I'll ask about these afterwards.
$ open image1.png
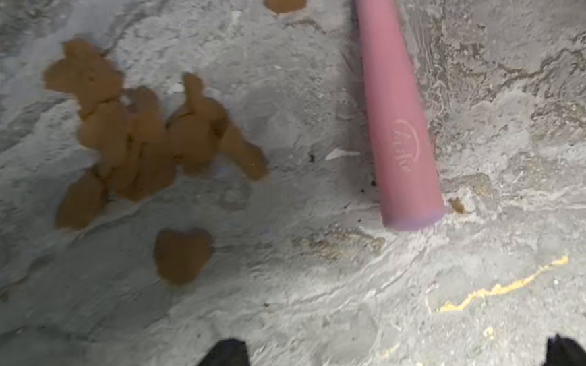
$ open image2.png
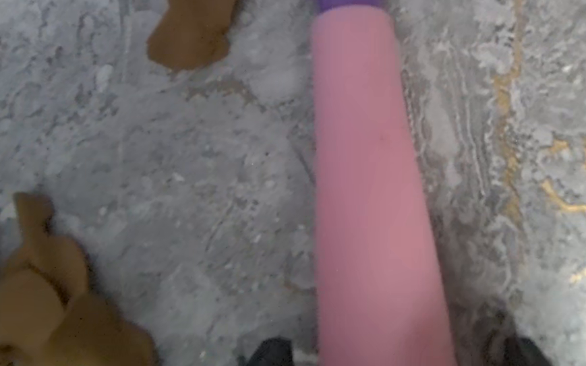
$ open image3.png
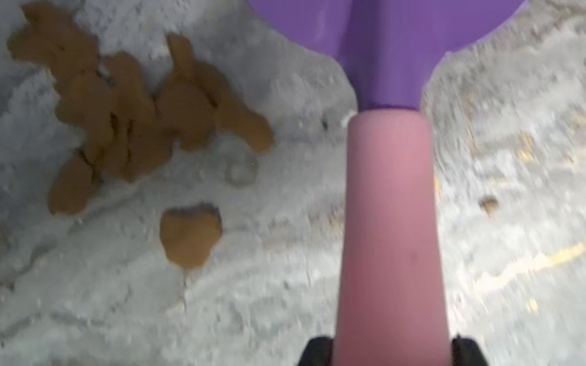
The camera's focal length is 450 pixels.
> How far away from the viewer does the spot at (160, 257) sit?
Maybe 8.1 inches.
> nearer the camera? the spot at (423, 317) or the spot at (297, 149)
That would be the spot at (423, 317).
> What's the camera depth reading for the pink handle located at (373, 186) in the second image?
That's 3.1 inches.
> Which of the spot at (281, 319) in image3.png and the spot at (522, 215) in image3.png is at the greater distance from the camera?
My answer is the spot at (281, 319) in image3.png.
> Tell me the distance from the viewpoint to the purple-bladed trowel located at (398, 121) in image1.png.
7.0 inches, roughly.
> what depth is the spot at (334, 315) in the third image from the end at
Maybe 8.4 inches.
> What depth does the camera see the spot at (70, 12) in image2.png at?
Estimated at 4.9 inches.
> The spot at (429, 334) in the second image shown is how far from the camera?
Somewhere near 3.0 inches.
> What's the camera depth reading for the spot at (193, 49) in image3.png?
Roughly 7.3 inches.
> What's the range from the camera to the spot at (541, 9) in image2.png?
I'd say 3.3 inches.
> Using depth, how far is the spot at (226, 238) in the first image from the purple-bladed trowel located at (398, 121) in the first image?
Just about 3.7 inches.
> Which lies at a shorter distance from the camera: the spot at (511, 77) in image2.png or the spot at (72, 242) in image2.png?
Pretty sure it's the spot at (511, 77) in image2.png.
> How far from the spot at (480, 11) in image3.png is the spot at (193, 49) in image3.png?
Somewhere around 4.9 inches.
